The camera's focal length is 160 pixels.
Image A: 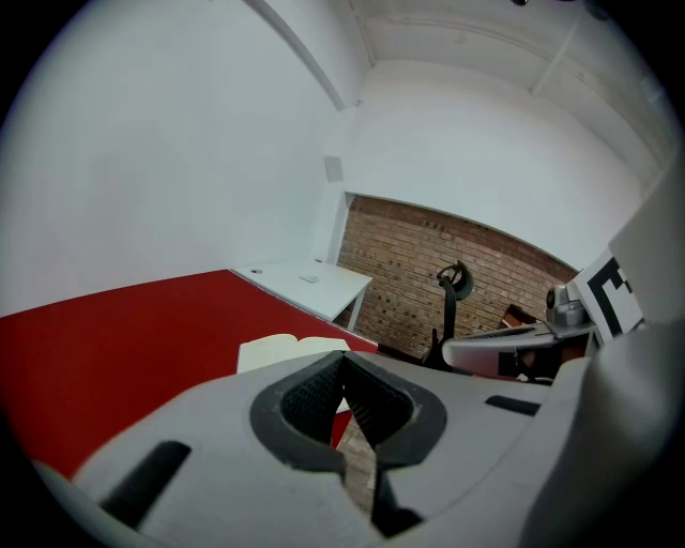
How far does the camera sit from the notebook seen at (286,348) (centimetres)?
approximately 35 centimeters
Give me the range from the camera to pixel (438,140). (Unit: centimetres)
approximately 102 centimeters
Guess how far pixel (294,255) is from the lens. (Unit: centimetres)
approximately 123 centimeters
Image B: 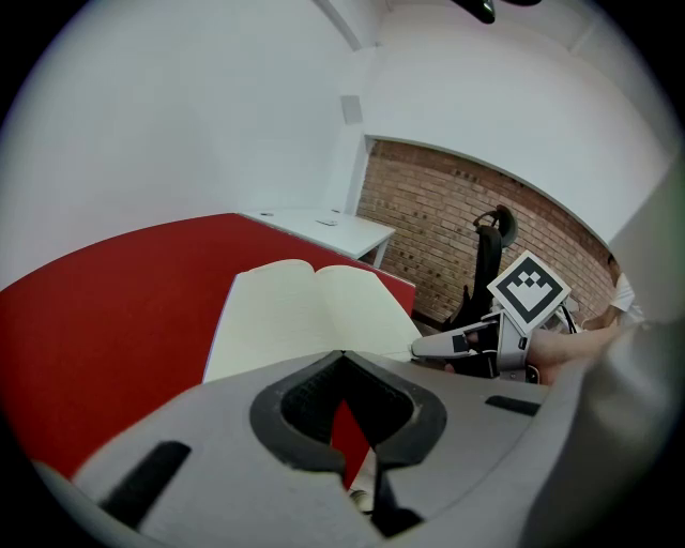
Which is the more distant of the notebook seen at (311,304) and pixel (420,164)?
pixel (420,164)
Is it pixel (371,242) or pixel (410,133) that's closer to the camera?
pixel (371,242)
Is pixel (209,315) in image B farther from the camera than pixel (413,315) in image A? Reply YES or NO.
NO
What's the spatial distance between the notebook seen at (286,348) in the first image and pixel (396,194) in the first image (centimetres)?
approximately 134 centimeters
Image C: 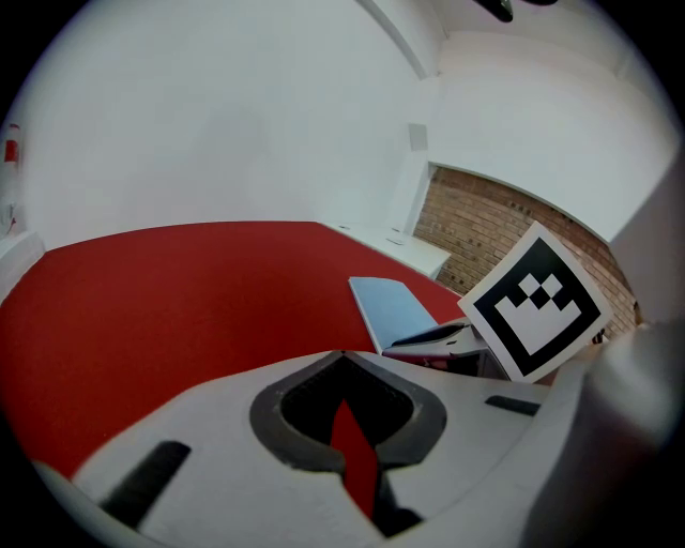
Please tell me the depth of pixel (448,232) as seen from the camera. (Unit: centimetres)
approximately 126 centimeters
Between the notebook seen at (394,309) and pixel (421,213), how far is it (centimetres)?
approximately 144 centimeters
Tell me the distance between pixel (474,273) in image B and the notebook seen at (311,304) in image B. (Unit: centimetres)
approximately 148 centimeters
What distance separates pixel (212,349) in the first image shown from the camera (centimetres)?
approximately 30 centimeters
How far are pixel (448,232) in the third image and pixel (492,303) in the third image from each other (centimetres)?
approximately 153 centimeters
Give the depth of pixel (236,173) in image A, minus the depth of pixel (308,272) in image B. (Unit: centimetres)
32 centimeters
